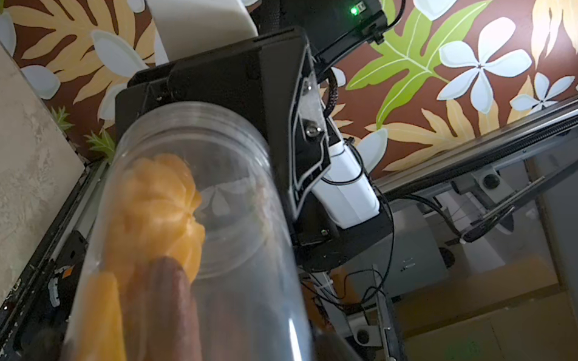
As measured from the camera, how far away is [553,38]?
750 millimetres

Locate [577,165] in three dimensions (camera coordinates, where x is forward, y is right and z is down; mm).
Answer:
(695, 389, -28)

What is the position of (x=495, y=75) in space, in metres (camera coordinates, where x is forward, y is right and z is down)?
(0.769, 0.328, -0.170)

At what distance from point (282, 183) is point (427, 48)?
2.170 feet

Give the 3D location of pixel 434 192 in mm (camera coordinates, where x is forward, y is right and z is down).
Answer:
(826, 245, 14)

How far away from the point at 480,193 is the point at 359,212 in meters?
0.400

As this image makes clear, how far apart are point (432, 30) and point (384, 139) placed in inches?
7.52

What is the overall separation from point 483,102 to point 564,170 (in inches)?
6.16

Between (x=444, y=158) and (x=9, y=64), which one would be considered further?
(x=444, y=158)

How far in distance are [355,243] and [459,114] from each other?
0.390m

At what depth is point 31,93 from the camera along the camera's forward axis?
60.8 centimetres

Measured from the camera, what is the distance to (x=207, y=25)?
0.195 meters

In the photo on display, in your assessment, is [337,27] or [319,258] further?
[319,258]

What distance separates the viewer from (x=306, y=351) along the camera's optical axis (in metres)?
0.086

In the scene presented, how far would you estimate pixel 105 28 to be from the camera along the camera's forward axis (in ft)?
2.120

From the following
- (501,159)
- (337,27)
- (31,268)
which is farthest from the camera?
(501,159)

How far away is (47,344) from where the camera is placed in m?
0.084

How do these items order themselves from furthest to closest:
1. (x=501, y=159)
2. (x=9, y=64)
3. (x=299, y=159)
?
(x=501, y=159), (x=9, y=64), (x=299, y=159)

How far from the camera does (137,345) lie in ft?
0.239

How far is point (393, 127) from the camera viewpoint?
2.612 ft

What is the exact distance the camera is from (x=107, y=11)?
0.633 meters

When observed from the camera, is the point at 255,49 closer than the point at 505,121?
Yes

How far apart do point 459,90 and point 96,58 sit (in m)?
0.638
